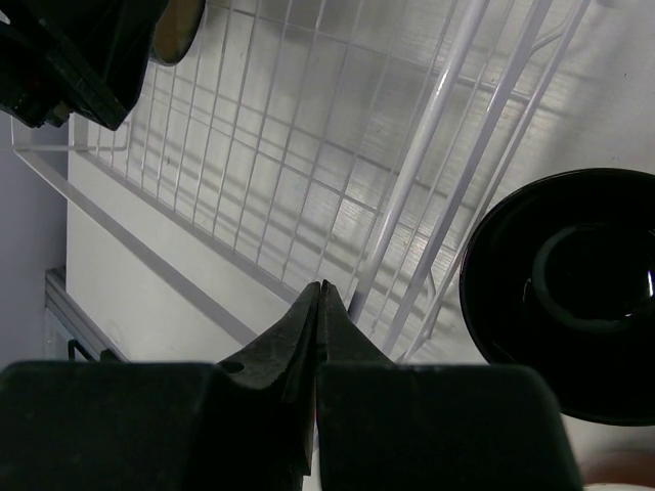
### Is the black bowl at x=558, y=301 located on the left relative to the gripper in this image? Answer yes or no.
No.

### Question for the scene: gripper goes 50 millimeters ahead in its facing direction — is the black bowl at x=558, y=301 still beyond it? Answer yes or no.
No.

